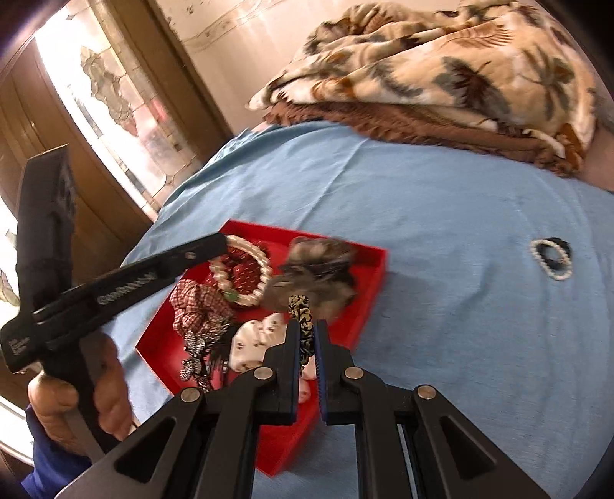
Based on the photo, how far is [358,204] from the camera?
325mm

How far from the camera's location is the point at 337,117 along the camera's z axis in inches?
18.44

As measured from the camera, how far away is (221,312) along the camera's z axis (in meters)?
0.24

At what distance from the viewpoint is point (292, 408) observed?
64 mm

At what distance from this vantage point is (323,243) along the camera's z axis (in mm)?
237

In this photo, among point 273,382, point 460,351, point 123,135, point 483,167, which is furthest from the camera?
point 123,135

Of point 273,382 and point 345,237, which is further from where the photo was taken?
point 345,237

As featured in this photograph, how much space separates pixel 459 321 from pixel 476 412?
3.52 inches

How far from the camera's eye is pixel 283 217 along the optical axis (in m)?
0.36

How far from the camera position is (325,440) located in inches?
6.29

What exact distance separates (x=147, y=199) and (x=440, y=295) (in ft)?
3.39

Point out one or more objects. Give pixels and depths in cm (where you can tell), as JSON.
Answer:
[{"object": "white pearl bracelet", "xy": [241, 271]}, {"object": "leopard-print band", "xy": [301, 313]}, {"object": "red tray", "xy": [368, 303], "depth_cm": 20.5}, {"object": "blue bed sheet", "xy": [441, 215], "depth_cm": 26.4}]

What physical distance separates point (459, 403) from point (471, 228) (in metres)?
0.20

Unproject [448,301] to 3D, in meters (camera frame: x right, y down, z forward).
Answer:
(0.144, 0.036, 0.199)

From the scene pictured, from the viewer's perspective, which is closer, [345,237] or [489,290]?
[489,290]

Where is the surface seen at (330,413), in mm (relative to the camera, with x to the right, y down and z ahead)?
(8, 45, 61)

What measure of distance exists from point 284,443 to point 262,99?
0.84 m

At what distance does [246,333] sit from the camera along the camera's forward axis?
0.665 ft
